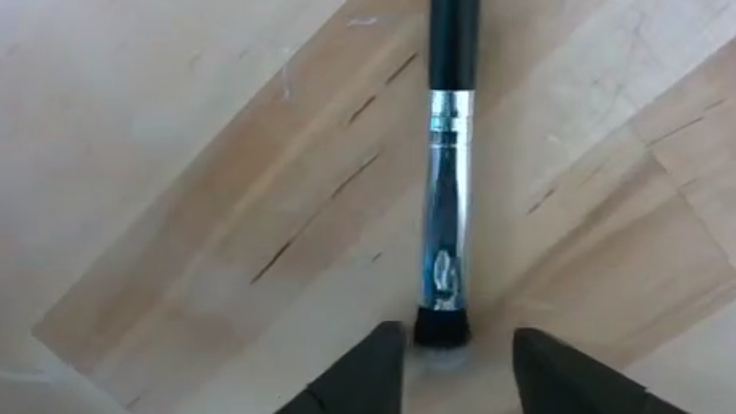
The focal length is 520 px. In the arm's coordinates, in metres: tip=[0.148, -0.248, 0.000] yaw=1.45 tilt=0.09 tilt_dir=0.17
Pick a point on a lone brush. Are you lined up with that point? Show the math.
Lone brush: pixel (449, 154)
Where the gripper would land: (461, 346)
Gap right in the picture: about -0.004 m
Gap up in the picture: about 0.042 m
Picture right, in the arm's axes = (cos(yaw), sin(yaw)) = (cos(1.45), sin(1.45)) = (0.121, 0.993)
Picture up, in the arm's axes = (-sin(yaw), cos(yaw)) = (-0.993, 0.121)
Move = gap right * picture right + gap up * picture up = -0.004 * (0.121, 0.993) + 0.042 * (-0.993, 0.121) = (-0.042, 0.001) m
Target = tip + move = (0.148, -0.248) + (-0.042, 0.001) = (0.106, -0.247) m
Distance to move = sqrt((-0.042)^2 + 0.001^2) = 0.042 m
Lined up (within 0.02 m)? 0.042 >= 0.02, so no
